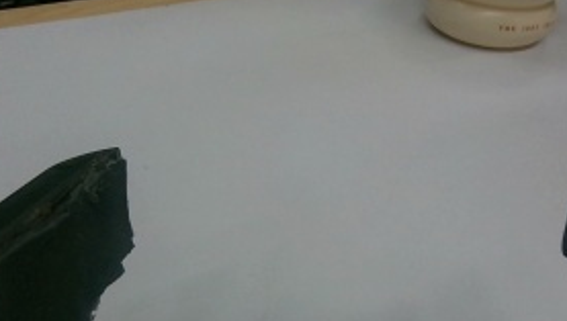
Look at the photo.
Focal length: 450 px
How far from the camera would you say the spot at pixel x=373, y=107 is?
27.5 centimetres.
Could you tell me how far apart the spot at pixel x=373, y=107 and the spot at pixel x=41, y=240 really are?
About 23.2 centimetres apart.
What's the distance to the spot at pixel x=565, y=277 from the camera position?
Approximately 18.0 centimetres.
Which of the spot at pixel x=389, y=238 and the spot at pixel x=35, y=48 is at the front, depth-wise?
I'd say the spot at pixel x=389, y=238.
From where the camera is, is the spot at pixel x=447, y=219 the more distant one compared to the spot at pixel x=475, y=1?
No
